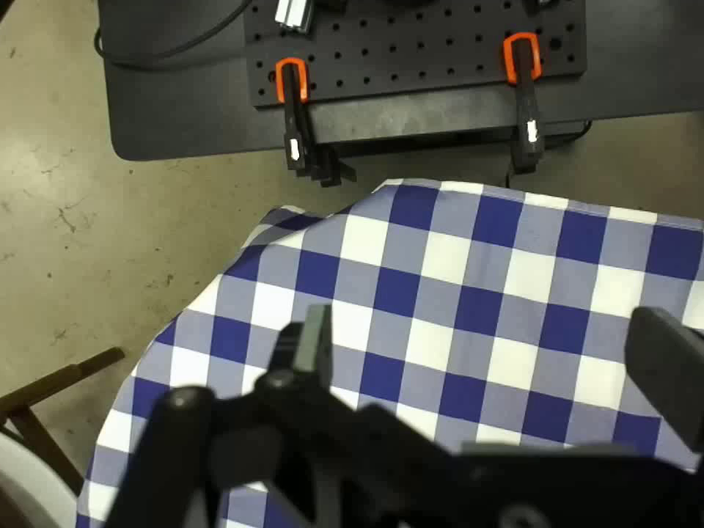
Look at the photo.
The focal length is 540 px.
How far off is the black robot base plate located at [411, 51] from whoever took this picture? about 50.9 cm
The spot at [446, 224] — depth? about 51.0 cm
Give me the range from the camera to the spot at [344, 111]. about 53.6 cm
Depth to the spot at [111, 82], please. about 59.4 cm
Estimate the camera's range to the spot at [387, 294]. about 52.7 cm
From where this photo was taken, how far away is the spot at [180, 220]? about 143.0 cm
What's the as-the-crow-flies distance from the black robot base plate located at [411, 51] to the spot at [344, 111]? about 8.6 cm
